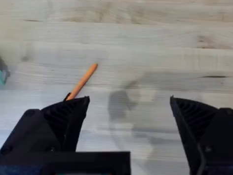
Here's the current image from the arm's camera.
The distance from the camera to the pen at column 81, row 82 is thirty-eight centimetres.
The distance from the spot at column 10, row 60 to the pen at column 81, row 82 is seventeen centimetres.
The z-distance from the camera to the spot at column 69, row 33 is thirty-nine centimetres.
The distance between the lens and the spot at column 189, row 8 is thirty-seven centimetres.
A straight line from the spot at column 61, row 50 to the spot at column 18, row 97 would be fourteen centimetres long.
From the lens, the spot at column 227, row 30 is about thirty-six centimetres away.
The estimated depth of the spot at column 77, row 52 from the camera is thirty-nine centimetres.
